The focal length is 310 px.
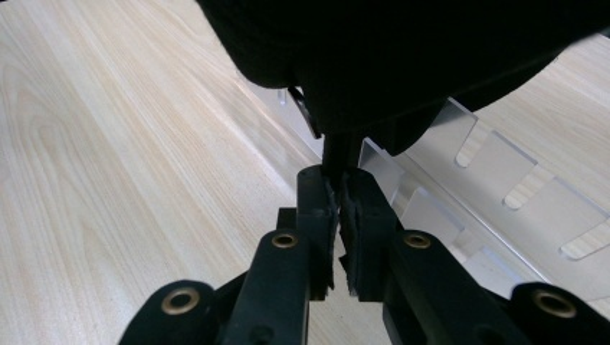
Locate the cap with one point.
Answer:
(403,49)

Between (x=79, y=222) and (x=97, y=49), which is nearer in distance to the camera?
(x=79, y=222)

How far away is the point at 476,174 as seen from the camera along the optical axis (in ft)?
0.677

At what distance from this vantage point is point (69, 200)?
0.217m

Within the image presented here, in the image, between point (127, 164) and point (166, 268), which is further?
point (127, 164)

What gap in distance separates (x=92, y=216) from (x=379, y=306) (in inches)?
7.78

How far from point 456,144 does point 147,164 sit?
222 mm

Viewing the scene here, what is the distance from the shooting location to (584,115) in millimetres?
288

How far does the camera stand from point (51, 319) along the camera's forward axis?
17.7 centimetres

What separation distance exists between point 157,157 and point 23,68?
17.2 cm

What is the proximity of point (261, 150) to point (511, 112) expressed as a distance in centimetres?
23.1

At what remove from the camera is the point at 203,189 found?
0.226 metres

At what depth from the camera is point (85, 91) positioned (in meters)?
0.273

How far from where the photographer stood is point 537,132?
0.274 meters

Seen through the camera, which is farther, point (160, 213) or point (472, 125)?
point (160, 213)

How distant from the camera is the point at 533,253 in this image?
202mm

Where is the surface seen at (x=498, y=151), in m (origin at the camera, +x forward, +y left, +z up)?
(0.185, -0.115, 0.012)

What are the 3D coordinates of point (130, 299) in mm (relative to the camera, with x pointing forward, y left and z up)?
(185, 104, -76)
